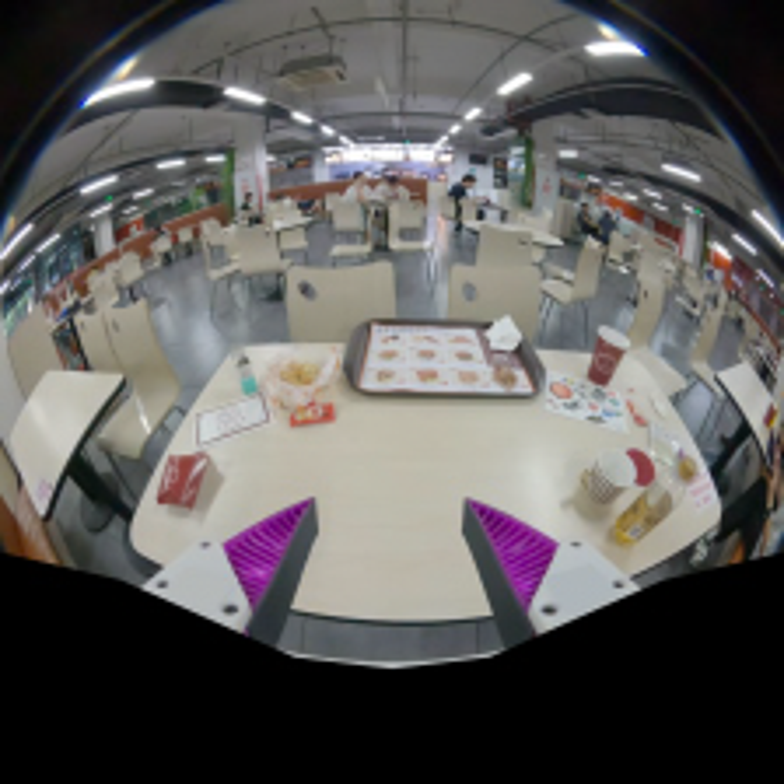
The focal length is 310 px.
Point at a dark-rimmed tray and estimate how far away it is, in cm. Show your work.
Position in the image: (442, 358)
Edge pixels: (348, 355), (537, 361)
Apparent size = sqrt((537 - 348)^2 + (361 - 355)^2) = 189 px
Physical size: about 43.0 cm
Distance from the camera = focal length * physical size / apparent size = 310 * 43.0 / 189 = 70.5 cm
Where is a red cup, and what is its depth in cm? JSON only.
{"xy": [603, 358], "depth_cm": 57.6}
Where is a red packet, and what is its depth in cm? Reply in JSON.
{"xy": [183, 481], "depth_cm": 37.8}
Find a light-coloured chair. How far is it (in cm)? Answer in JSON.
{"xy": [145, 365], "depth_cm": 67.9}
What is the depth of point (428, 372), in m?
0.639
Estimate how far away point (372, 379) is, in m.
0.629
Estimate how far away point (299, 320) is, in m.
0.935
